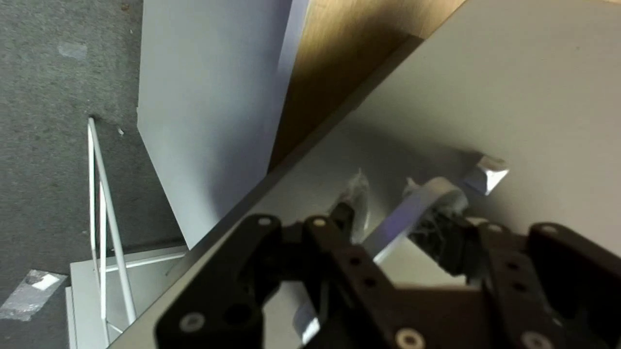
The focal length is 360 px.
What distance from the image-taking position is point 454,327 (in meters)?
0.082

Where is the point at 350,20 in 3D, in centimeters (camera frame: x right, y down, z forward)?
(3.5, -14.7, 33.6)

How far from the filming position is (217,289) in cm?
9.0

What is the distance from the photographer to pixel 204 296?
8.8cm

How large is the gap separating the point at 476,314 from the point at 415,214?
0.059m

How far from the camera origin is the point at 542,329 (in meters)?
0.072

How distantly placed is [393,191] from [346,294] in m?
0.113

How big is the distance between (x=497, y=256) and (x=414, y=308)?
36mm

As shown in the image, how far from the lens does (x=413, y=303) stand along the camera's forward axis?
80mm

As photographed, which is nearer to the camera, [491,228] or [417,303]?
[417,303]

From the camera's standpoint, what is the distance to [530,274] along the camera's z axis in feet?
0.298

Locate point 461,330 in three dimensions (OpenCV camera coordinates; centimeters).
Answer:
(3.4, 3.6, 8.2)

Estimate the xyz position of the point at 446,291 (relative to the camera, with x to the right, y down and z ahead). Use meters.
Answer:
(0.036, 0.031, 0.095)

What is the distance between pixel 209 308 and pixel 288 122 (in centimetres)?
30.3

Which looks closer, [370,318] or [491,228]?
[370,318]

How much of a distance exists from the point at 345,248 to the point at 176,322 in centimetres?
4.8

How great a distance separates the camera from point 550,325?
0.073 metres

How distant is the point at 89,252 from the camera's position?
1.457 m

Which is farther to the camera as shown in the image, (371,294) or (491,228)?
(491,228)

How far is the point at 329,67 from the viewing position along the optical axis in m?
0.357
